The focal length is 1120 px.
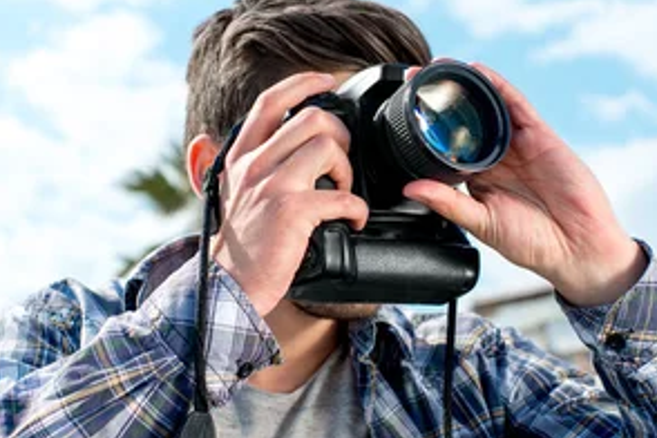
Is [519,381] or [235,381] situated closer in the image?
[235,381]

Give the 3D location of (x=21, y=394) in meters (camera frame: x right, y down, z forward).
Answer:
(-0.29, 0.17, 1.09)

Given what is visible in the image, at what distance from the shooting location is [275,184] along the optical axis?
106 centimetres

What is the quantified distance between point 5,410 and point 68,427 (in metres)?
0.08

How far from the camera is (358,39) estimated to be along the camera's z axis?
134cm

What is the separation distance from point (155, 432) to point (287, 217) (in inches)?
9.2

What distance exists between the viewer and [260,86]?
4.40 ft

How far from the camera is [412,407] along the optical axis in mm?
1289

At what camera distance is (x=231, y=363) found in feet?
3.46

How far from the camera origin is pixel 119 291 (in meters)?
1.34

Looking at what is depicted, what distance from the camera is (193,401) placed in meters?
1.06

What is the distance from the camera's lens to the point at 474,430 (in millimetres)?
1313

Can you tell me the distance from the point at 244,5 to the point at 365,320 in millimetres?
466

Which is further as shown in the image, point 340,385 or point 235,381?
point 340,385

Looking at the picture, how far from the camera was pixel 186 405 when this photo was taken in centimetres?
106

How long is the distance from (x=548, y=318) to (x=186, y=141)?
12545 millimetres

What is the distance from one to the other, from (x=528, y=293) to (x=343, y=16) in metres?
14.5

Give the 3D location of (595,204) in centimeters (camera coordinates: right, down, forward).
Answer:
(27, -1, 114)

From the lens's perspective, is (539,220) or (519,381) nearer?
(539,220)

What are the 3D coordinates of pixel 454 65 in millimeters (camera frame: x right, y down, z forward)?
(122, -148, 1080)

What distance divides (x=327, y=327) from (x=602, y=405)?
0.34 meters
